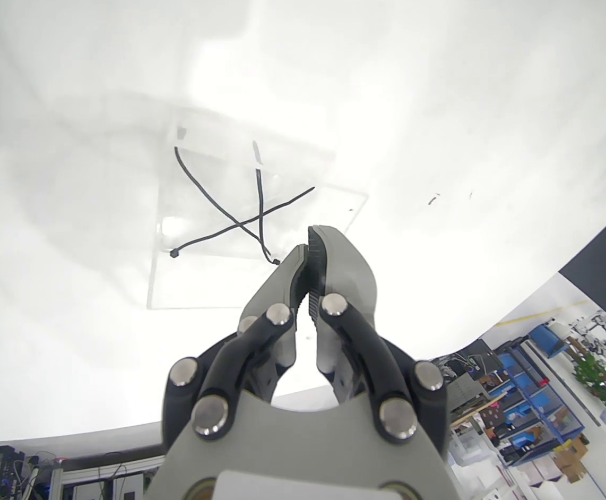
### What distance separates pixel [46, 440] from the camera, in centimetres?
Approx. 180.5 cm

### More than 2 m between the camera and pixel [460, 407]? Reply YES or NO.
YES

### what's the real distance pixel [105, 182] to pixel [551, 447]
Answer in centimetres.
Approx. 636.2 cm

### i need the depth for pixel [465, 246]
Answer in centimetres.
Approx. 29.0 cm

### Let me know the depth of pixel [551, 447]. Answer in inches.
Approx. 146.7 in

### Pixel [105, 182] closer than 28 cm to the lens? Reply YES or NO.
YES

